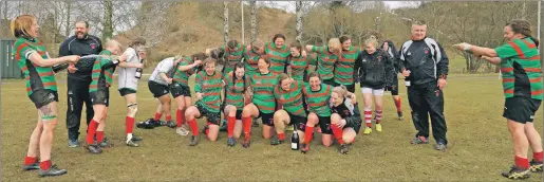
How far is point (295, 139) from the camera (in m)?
5.932
